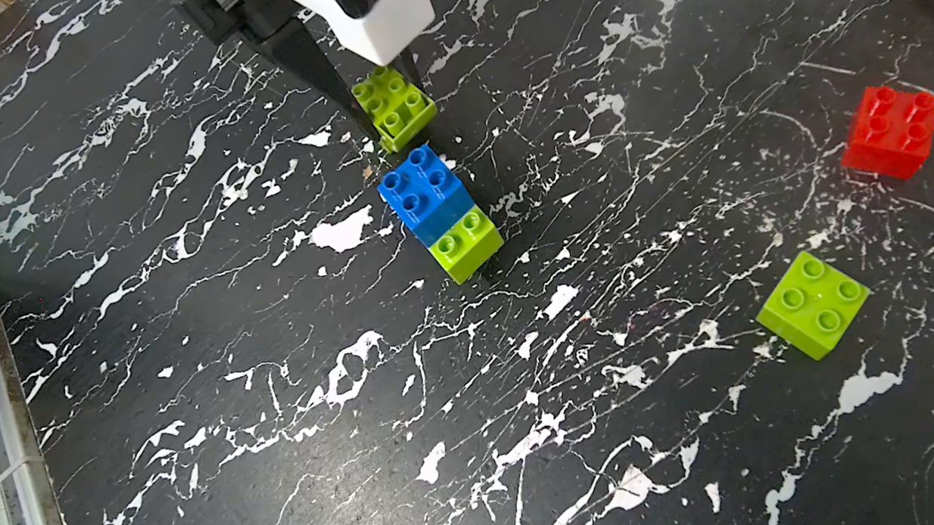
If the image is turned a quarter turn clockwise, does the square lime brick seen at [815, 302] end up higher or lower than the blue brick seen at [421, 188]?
Lower
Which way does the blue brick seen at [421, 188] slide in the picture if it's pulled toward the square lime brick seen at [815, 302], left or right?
Right
